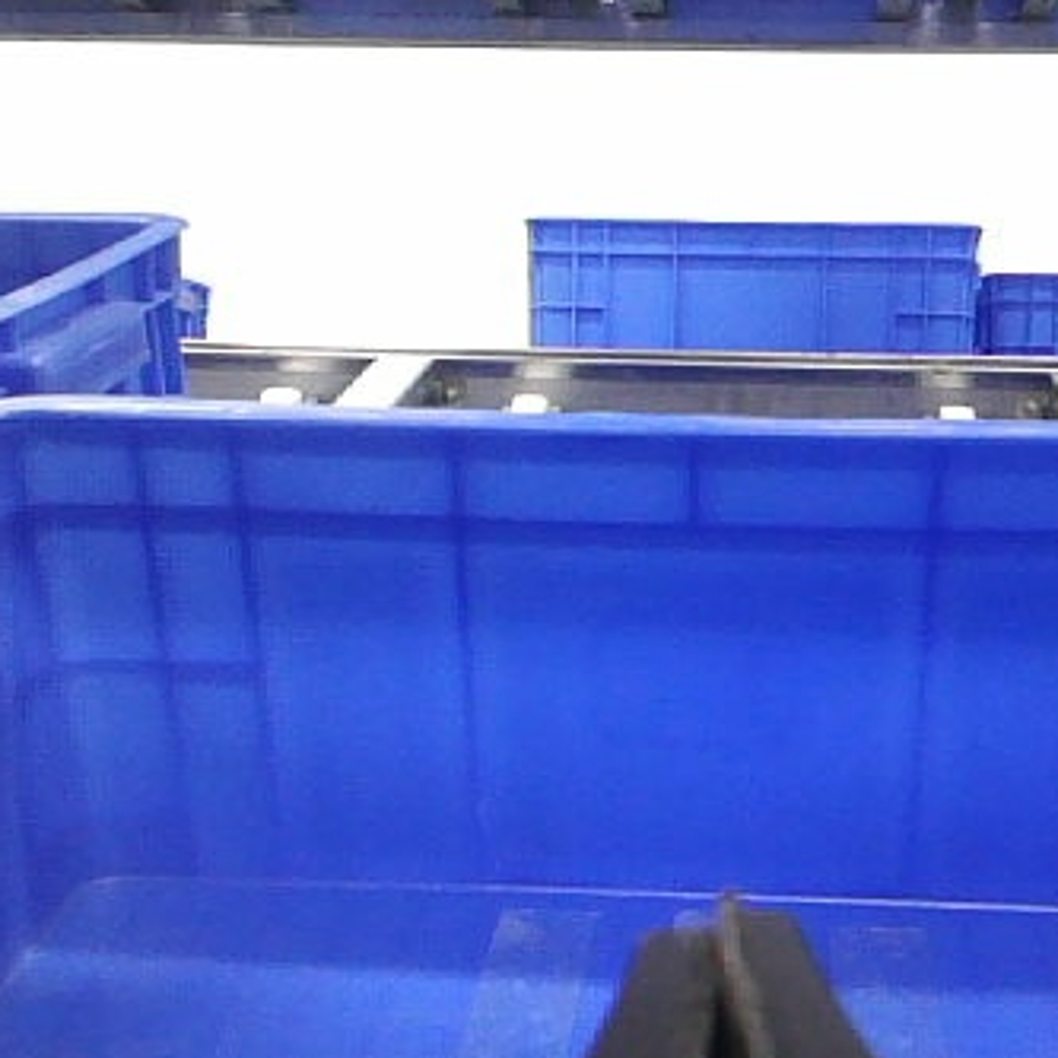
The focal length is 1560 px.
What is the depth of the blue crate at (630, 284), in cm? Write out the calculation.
True size ≈ 42.8 cm
Edges: (531, 282), (975, 290)
Apparent size = √((975 − 531)² + (290 − 282)²) = 444 px
Depth = focal length × true size / apparent size = 1560 × 42.8 / 444 = 150.4 cm
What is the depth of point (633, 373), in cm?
113.6
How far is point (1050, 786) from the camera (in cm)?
48.7
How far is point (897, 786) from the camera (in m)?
0.49
